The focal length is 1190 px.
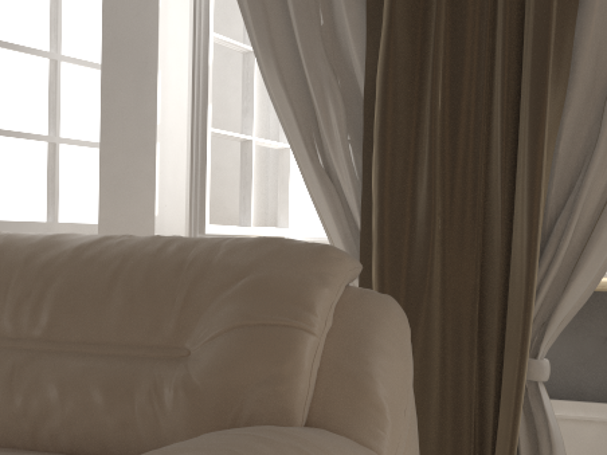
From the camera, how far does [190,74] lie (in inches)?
159

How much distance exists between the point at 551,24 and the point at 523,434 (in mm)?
974

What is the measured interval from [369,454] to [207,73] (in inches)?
59.6

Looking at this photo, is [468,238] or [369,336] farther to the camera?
[468,238]

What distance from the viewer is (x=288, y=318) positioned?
2.29m

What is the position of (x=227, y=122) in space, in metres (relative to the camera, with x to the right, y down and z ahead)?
(-0.25, -0.35, 3.98)

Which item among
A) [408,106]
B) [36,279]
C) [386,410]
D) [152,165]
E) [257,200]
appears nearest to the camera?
[386,410]

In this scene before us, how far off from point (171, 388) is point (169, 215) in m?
1.54

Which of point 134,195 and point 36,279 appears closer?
point 36,279

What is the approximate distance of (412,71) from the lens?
290cm

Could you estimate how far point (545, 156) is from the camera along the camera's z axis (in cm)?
276

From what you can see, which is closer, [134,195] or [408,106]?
[408,106]

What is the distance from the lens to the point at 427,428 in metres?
2.84

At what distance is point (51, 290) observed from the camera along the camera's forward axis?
8.21 feet

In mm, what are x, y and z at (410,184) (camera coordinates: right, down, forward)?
(258, -103, 2882)

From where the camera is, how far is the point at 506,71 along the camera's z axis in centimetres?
284

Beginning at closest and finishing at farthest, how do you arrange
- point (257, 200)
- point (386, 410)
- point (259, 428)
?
point (259, 428), point (386, 410), point (257, 200)

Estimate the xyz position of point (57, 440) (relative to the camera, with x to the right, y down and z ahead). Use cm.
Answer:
(-49, 43, 236)

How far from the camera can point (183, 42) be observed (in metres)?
3.82

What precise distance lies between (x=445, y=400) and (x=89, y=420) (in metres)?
0.95

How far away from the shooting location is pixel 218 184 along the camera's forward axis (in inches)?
157

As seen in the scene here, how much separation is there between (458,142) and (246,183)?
97cm

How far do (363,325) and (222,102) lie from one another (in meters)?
1.73
